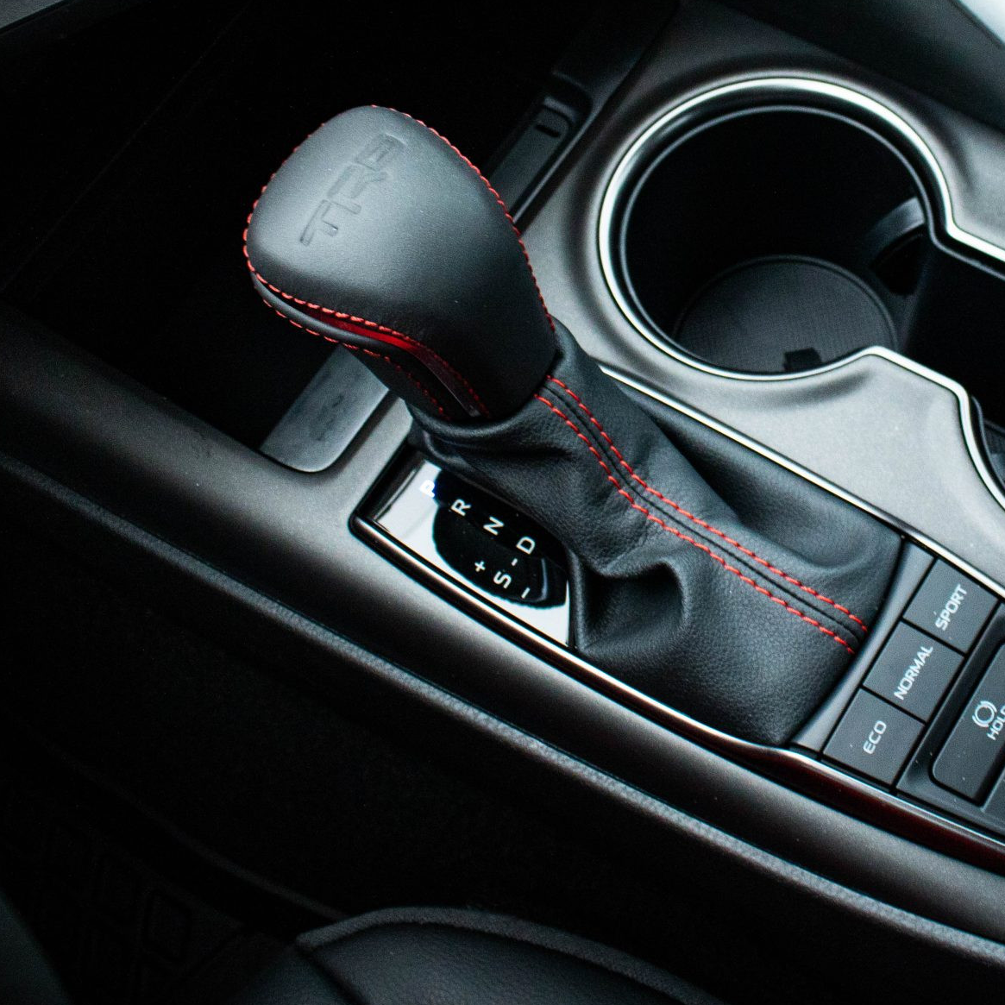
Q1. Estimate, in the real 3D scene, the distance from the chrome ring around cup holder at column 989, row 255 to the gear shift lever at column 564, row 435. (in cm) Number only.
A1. 12.8

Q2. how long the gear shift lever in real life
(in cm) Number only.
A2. 14.8

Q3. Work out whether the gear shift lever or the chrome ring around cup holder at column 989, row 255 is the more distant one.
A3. chrome ring around cup holder

